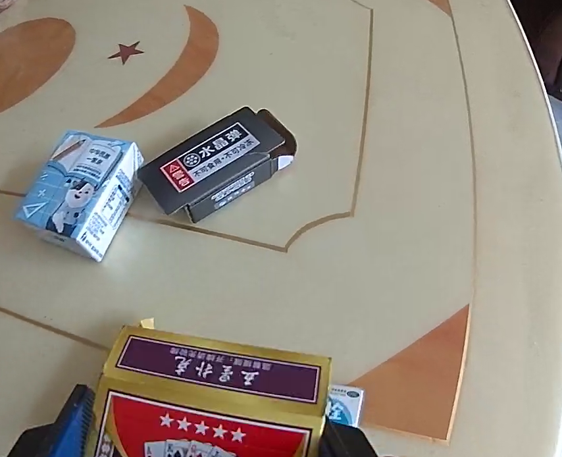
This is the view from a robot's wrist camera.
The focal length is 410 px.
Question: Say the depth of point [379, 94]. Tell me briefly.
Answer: Roughly 0.356 m from the viewpoint.

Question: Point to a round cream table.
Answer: [394, 108]

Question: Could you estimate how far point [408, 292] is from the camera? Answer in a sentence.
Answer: I'd estimate 0.274 m.

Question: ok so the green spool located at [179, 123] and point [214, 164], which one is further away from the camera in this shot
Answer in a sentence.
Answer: I can't spot any green spool.

